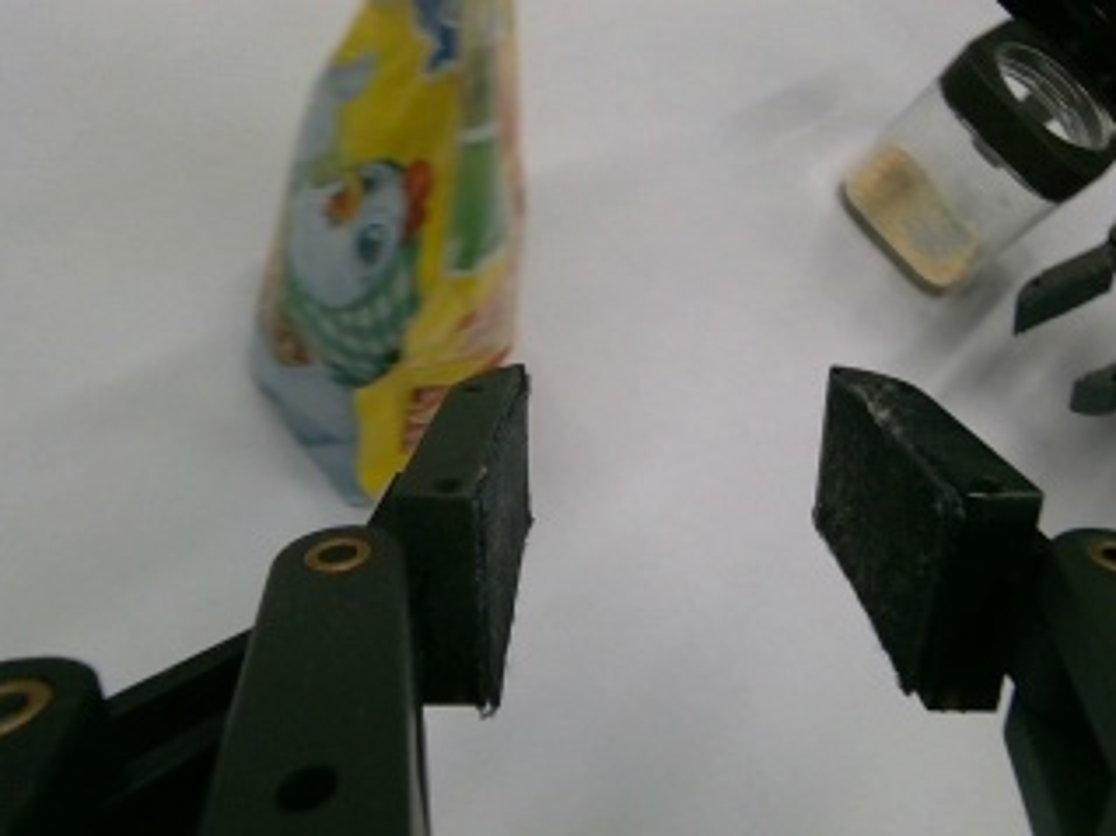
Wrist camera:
What does the jar located at column 984, row 162 measure across (m)?
Answer:
0.069 m.
If I'm looking through this camera, how far away is the jar located at column 984, row 162 (m)?
Answer:
0.298 m.
need distance the jar located at column 984, row 162 to the pouch located at column 393, row 243
Report lengths in m.
Answer:
0.246 m.
Depth estimate for the pouch located at column 393, row 243, please. Report lengths in m.
Answer:
0.163 m.
